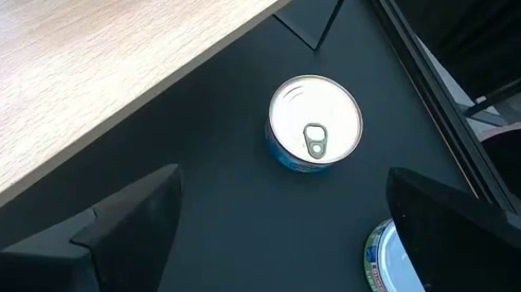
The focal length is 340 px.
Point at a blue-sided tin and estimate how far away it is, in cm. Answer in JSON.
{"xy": [315, 126], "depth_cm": 30.3}
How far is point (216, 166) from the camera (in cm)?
31.8
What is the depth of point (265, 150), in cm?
33.1
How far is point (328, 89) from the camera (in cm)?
31.6
